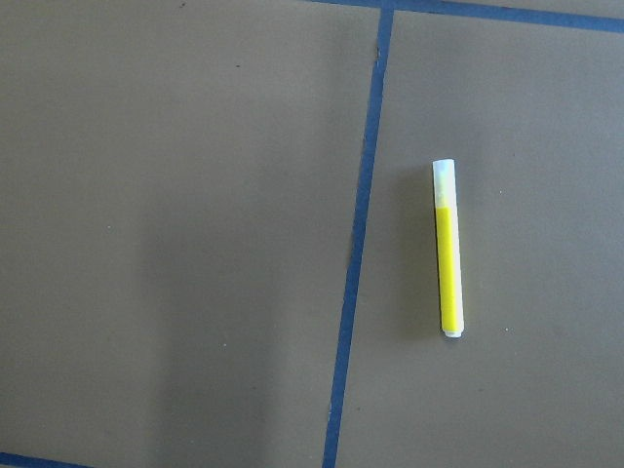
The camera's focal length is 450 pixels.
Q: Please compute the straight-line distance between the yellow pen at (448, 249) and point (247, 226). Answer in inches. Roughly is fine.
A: Close to 6 in.
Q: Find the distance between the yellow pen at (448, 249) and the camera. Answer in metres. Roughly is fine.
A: Roughly 0.34 m from the viewpoint.
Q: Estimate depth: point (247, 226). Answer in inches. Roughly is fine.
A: Maybe 14 in.
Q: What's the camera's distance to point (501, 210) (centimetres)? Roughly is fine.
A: 34 cm from the camera.
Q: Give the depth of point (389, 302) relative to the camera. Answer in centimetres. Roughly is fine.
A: Roughly 35 cm from the viewpoint.
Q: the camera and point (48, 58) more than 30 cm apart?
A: Yes
